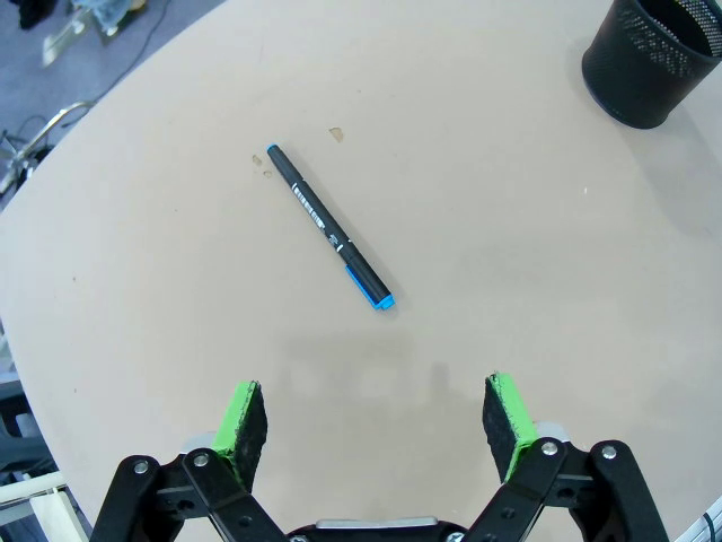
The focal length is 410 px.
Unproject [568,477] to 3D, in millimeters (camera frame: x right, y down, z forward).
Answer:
(51, 49, 84)

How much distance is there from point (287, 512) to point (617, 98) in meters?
0.349

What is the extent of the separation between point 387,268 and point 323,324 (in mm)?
51

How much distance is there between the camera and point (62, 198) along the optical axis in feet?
0.938

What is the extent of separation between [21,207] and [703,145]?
1.956 feet

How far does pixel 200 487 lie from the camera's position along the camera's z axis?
8.2 cm

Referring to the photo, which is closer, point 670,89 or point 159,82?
point 670,89

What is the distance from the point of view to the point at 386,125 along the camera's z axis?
256mm

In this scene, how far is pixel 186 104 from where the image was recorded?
11.03 inches

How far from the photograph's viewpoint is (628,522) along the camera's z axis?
0.060 m

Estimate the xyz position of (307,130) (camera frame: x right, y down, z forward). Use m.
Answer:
(-0.036, -0.099, 0.263)

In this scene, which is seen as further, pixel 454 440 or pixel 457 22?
pixel 457 22

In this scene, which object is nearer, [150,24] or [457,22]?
[457,22]

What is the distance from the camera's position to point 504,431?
0.113 meters

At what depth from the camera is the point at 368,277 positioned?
0.234 m

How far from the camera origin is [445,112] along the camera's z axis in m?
0.252

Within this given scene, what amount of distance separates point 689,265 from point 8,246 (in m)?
0.571

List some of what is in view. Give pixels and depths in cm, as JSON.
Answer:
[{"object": "counter", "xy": [508, 226], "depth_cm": 23.5}]
